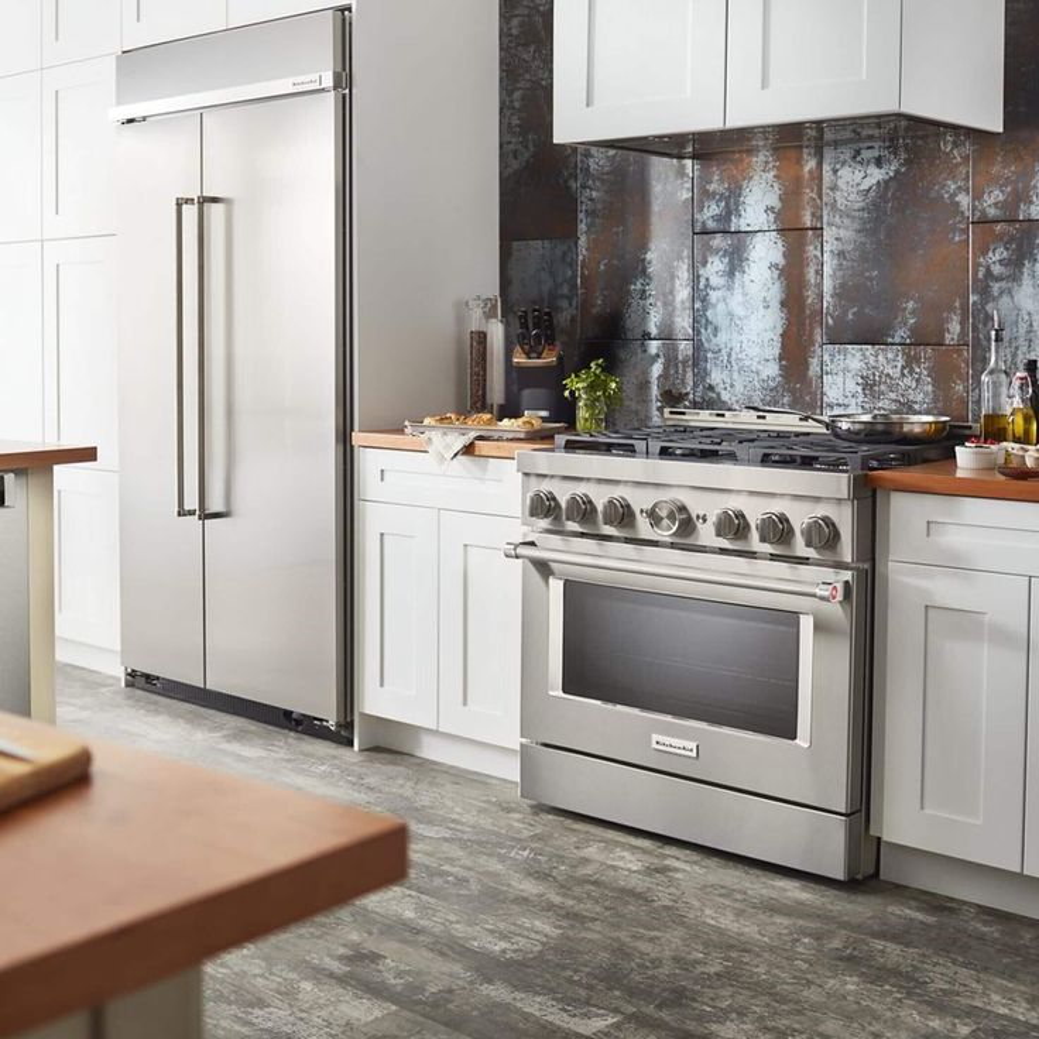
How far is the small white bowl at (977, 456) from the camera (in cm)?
313.7
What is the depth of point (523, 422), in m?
3.928
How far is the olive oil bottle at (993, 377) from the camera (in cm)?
346.3
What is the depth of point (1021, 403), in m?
3.377
